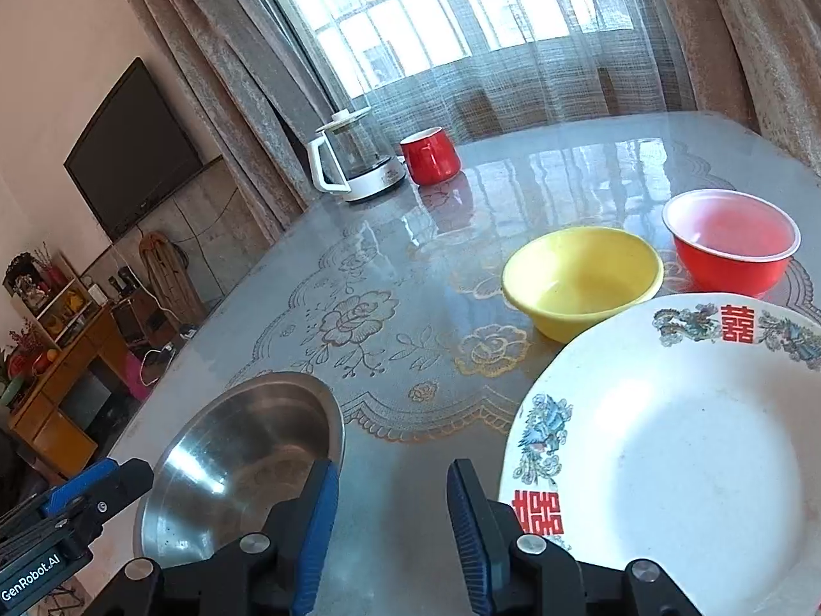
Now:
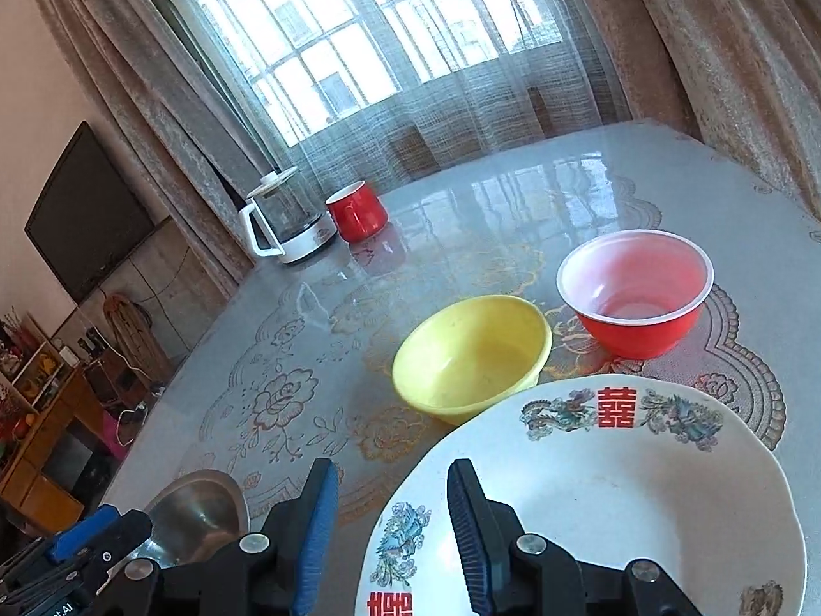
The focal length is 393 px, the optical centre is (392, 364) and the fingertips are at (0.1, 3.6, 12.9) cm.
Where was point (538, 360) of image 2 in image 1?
[653, 284]
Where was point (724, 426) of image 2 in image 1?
out of view
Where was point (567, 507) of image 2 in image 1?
[694, 417]
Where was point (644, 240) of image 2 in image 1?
[737, 200]
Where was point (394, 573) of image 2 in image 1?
[539, 470]
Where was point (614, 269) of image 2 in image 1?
[712, 216]
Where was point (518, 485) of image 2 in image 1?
[648, 391]
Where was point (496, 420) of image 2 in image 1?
[629, 323]
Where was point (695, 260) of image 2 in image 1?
[783, 221]
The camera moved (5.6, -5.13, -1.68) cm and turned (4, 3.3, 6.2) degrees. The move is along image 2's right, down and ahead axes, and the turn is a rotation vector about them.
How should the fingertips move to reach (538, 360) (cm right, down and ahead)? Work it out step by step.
Same point in image 1: (653, 284)
Lens distortion: too large to triangulate
Estimated depth: about 23.1 cm
Right of the camera: about 9.0 cm
Down from the camera: about -0.2 cm
From the fingertips = (right, down, depth) - fingertips = (9.0, -0.2, 23.1) - (0.1, 3.6, 12.9) = (8.9, -3.8, 10.2) cm
Would the fingertips close on that exact spot? no
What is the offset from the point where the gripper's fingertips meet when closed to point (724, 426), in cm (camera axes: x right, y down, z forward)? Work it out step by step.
Same point in image 1: out of view, so can't triangulate
Estimated depth: about 13.0 cm
Right of the camera: about 15.2 cm
Down from the camera: about 2.9 cm
From the fingertips = (right, down, depth) - fingertips = (15.2, 2.9, 13.0) - (0.1, 3.6, 12.9) = (15.1, -0.7, 0.1) cm
Would the fingertips close on that exact spot? no
